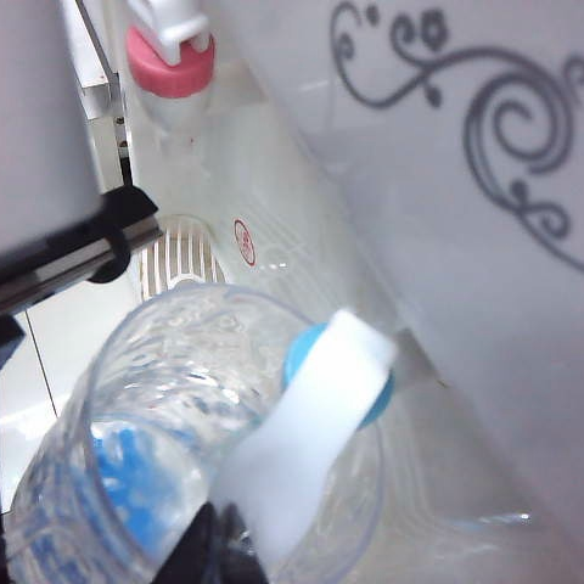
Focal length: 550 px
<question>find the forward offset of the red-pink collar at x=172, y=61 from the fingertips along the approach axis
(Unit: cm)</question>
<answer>Estimated 10 centimeters.</answer>
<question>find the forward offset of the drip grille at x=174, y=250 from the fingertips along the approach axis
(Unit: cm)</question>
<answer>Estimated 25 centimeters.</answer>
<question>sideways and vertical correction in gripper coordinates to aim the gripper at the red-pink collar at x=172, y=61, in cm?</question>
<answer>Go 2 centimeters left and 6 centimeters up.</answer>
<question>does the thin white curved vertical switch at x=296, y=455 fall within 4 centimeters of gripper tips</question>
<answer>Yes.</answer>
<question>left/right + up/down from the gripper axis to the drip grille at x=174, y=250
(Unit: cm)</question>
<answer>The gripper should go 6 centimeters left and 8 centimeters down.</answer>
